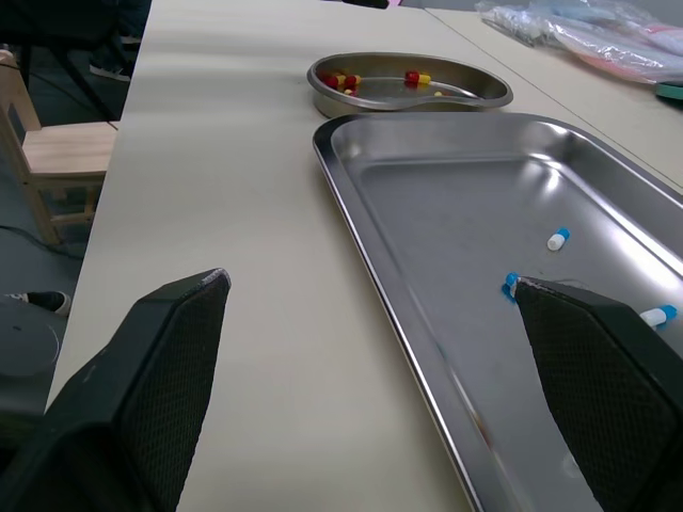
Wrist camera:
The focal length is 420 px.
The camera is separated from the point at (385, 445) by 142 millimeters.
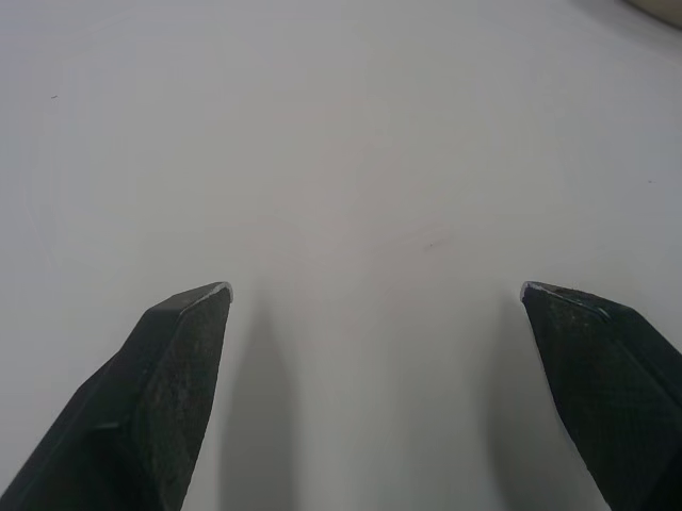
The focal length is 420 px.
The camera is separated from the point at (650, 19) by 151 millimeters.
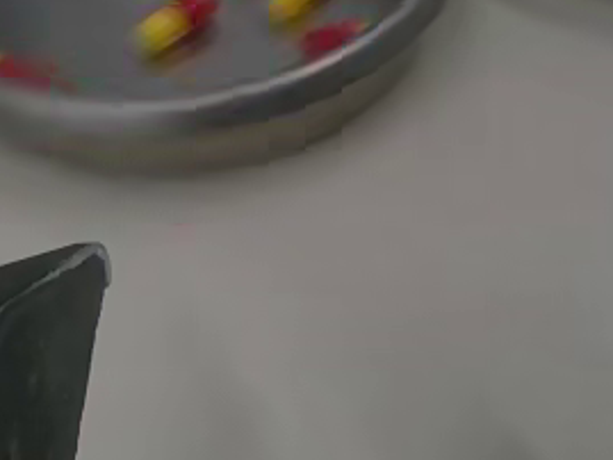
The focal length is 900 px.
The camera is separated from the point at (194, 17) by 183 millimeters.
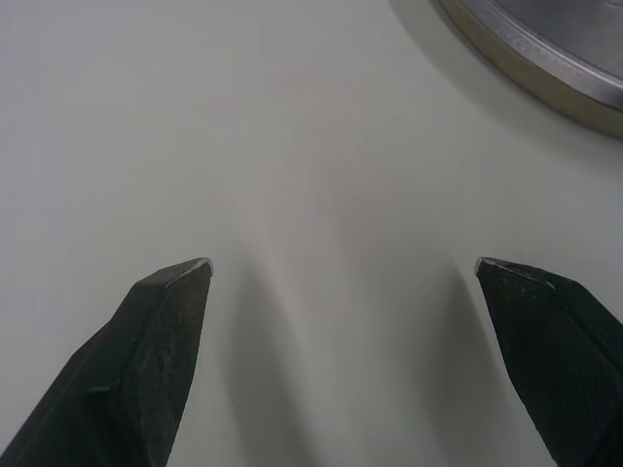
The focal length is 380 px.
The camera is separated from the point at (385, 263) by 118 millimeters.
